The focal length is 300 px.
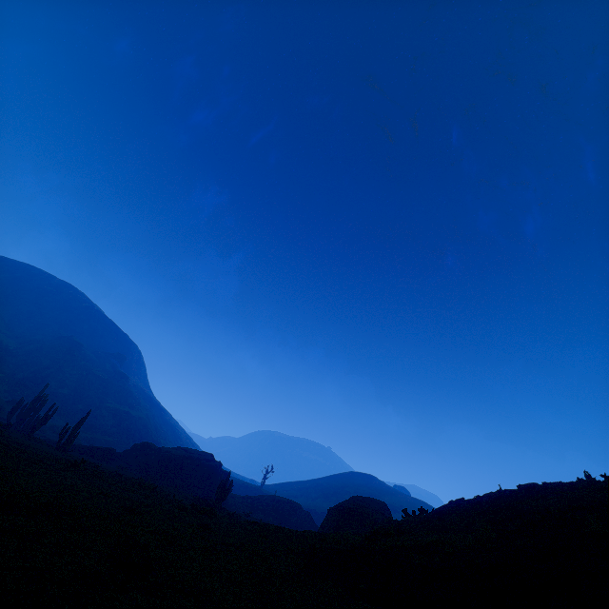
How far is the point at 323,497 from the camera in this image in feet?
251

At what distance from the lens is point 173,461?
1433 inches

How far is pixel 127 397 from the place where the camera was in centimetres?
7888

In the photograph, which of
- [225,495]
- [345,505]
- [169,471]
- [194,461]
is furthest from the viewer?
[194,461]

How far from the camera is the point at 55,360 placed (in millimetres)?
71250

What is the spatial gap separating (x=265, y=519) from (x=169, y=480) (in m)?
14.4

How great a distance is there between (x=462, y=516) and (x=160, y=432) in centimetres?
8459

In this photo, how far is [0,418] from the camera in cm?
4172

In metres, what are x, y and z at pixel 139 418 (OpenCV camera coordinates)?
(-39.41, 27.14, 72.69)

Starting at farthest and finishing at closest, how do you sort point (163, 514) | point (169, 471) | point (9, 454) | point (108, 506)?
1. point (169, 471)
2. point (9, 454)
3. point (163, 514)
4. point (108, 506)

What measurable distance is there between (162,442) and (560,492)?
269 ft

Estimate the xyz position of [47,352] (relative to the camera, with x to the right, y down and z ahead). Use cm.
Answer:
(-6129, 1144, 7250)

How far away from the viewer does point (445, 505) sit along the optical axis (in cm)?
1319

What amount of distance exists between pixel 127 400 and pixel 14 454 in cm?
7478

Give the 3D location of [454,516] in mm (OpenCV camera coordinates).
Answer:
(5702, 8056, 11586)

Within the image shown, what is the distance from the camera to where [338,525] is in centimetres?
2195

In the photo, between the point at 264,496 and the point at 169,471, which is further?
the point at 264,496

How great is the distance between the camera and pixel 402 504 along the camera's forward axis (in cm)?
7675

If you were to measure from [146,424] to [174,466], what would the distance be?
1742 inches

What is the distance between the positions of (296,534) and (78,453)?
33497mm

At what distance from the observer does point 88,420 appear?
2470 inches

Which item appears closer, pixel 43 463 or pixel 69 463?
pixel 43 463
